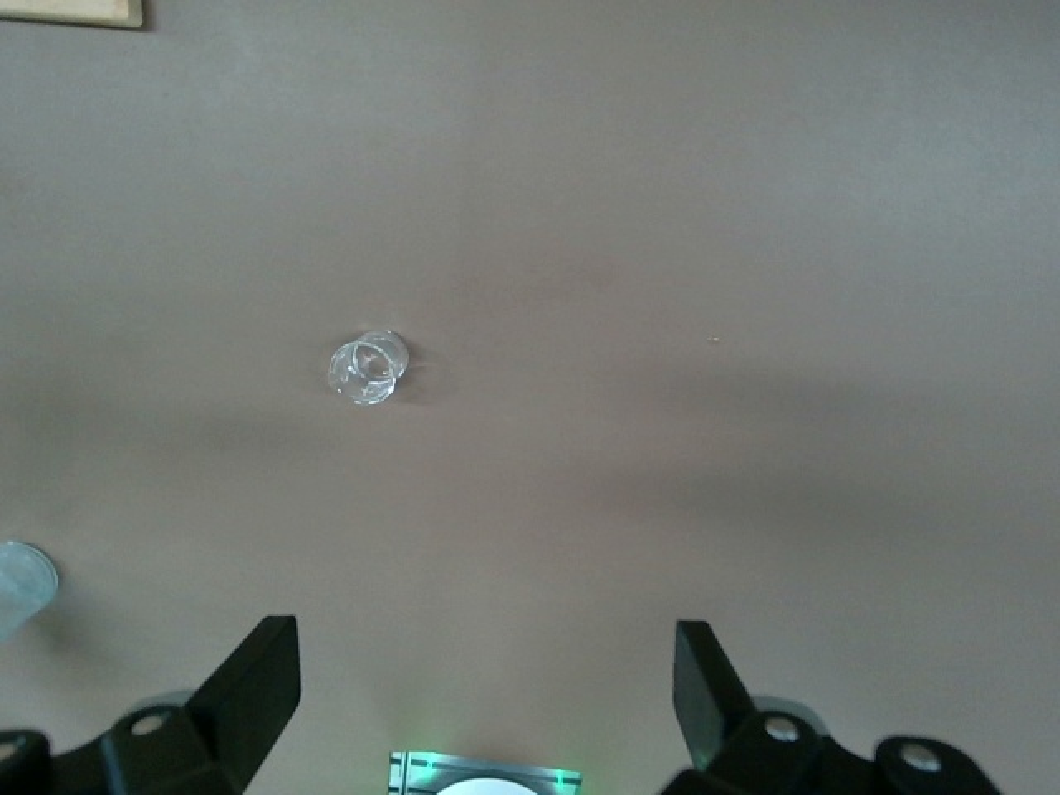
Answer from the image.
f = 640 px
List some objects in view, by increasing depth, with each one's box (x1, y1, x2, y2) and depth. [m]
- clear shot glass: [328, 331, 409, 406], 0.533 m
- light blue plastic cup: [0, 542, 58, 641], 0.571 m

